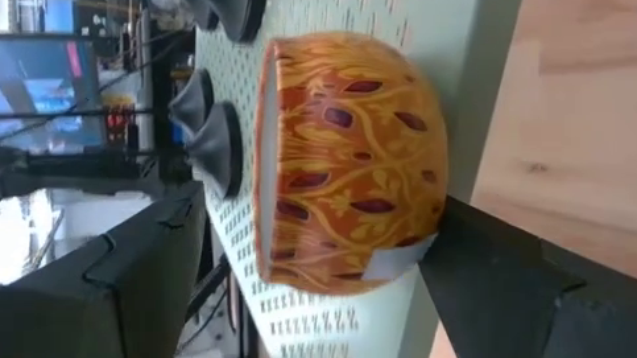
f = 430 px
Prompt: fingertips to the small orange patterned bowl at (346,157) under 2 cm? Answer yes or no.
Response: No

